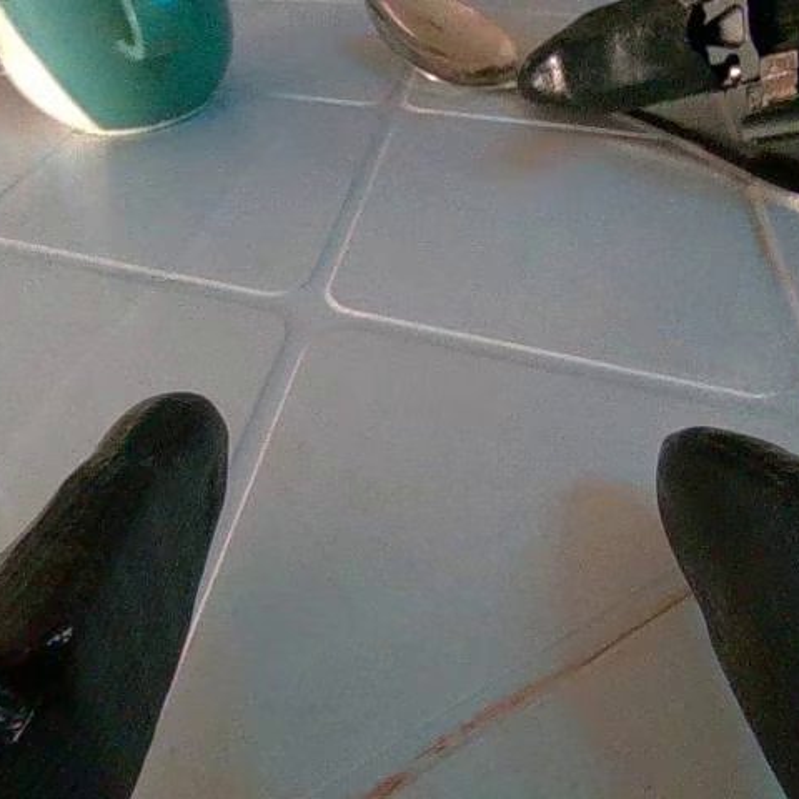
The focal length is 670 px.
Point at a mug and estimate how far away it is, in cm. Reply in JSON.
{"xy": [115, 67], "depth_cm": 19.9}
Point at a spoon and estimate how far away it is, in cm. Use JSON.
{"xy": [445, 37], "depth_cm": 23.0}
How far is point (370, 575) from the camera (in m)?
0.109
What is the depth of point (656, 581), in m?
0.105
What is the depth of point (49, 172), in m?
0.213
